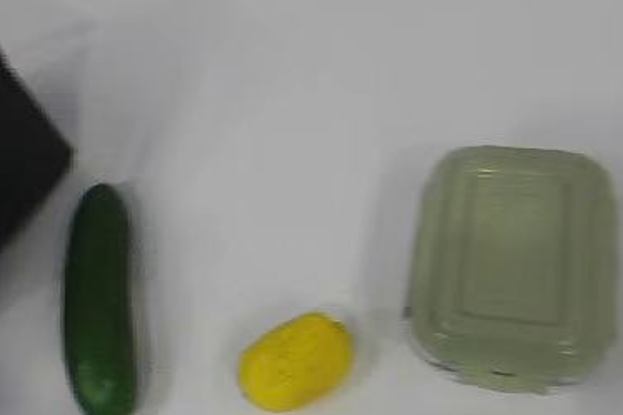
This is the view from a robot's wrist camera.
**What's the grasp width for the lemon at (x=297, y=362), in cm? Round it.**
5

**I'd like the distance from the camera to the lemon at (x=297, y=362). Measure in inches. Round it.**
17

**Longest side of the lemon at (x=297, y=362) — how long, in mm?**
72

